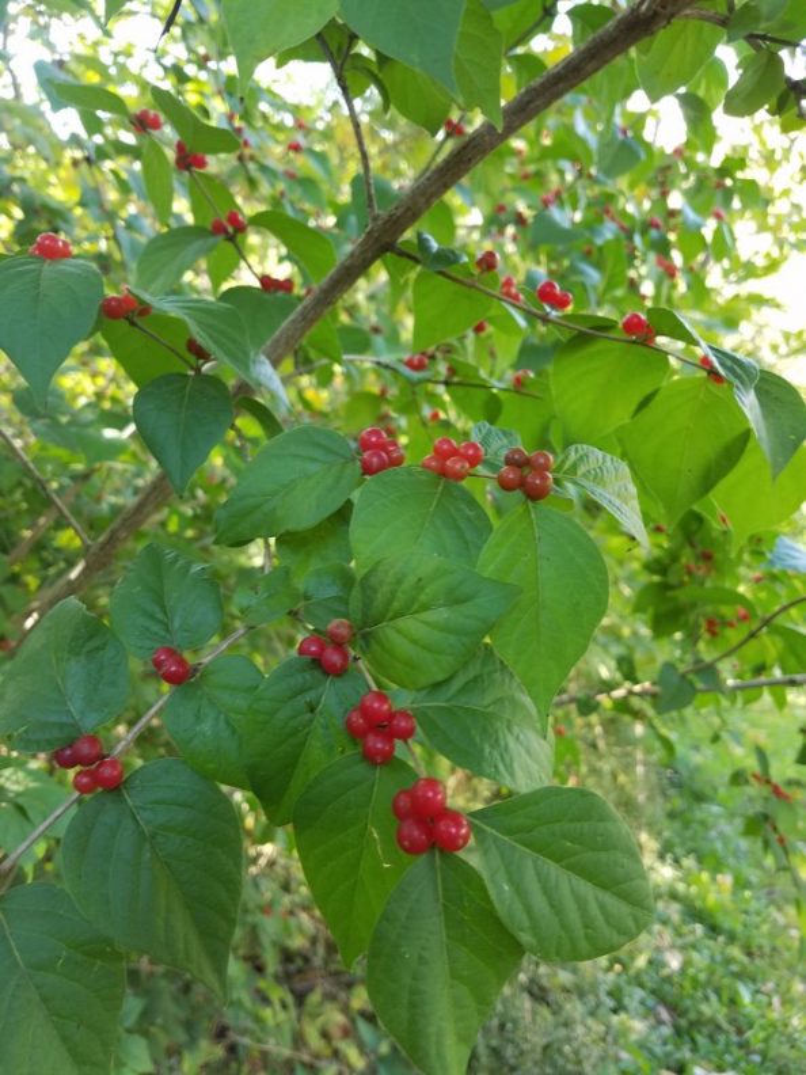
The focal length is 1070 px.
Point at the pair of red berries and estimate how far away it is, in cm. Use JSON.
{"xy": [428, 819], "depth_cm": 21.1}
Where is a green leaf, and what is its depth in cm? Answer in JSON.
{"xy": [159, 869], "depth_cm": 21.6}
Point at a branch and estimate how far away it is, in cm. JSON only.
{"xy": [353, 122], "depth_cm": 30.3}
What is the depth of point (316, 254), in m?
0.362
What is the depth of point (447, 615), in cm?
21.8
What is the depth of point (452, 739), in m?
0.221
